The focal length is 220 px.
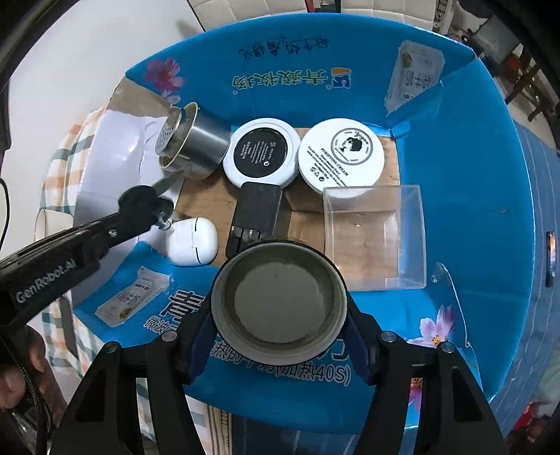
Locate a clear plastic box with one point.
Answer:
(374, 238)

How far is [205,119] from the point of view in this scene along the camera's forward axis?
151mm

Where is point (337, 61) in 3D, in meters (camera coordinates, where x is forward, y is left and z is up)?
(0.120, -0.046, 0.135)

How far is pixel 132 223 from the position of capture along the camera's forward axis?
0.114 m

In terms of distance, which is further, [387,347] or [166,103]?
[166,103]

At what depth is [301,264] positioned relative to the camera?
0.325 feet

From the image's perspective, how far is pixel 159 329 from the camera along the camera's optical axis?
126mm

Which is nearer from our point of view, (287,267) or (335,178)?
(287,267)

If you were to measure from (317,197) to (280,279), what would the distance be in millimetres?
106

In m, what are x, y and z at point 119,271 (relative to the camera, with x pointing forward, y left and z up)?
(0.173, 0.159, -0.034)

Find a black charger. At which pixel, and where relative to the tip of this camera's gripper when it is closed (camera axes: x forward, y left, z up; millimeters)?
[257, 209], offset (14, 15, 55)

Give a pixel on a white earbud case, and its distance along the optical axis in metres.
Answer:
(190, 241), 0.180 metres

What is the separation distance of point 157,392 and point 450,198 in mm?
192

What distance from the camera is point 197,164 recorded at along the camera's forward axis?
0.551 ft

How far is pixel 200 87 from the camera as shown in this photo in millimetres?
158

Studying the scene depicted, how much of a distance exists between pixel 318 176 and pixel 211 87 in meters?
0.133

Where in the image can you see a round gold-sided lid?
[280, 298]

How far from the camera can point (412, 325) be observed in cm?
11.8

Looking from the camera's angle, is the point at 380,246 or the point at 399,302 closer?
the point at 399,302

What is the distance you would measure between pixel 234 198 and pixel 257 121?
0.249 ft

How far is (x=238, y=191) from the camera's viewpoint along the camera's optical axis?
201 mm
